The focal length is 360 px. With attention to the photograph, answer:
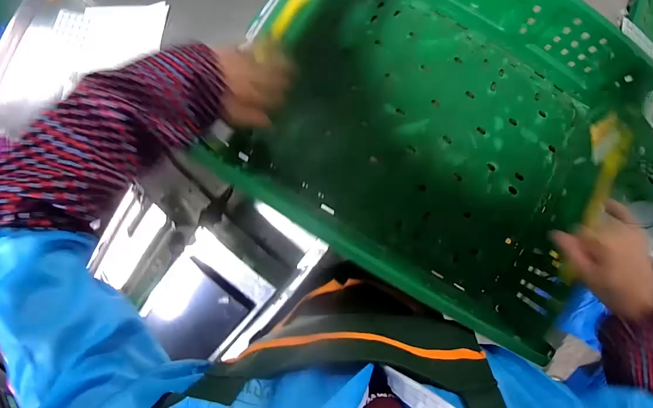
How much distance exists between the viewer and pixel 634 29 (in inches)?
17.74

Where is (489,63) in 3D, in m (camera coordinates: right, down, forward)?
(0.275, -0.228, 0.524)

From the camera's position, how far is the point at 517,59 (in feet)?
1.699

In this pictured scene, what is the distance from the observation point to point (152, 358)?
0.232m

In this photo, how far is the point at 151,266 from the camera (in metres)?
0.504

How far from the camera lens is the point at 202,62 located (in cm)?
30.6

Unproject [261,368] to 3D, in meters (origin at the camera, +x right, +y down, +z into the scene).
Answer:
(-0.046, 0.122, 0.242)

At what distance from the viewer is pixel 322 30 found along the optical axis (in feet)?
1.809

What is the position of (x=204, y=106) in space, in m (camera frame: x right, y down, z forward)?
(-0.120, -0.093, 0.328)

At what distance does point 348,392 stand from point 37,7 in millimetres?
1226

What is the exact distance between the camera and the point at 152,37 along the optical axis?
1.988ft

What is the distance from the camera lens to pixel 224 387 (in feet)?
0.707

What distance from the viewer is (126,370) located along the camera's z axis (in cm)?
18.0
